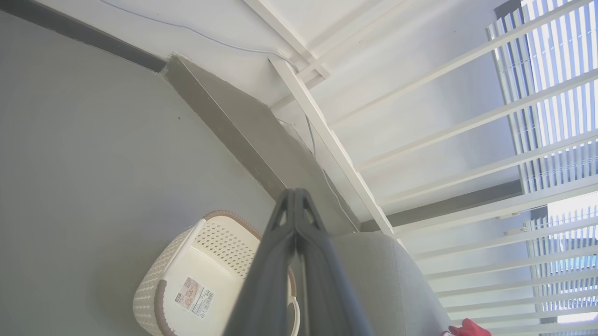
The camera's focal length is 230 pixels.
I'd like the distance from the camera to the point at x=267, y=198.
84.1 cm
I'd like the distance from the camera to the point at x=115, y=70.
53.3 cm
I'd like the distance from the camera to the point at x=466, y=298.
136.3 cm
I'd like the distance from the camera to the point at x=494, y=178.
111.4 cm
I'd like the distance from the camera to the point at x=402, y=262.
67.9 cm
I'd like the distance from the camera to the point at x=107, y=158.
45.1 cm
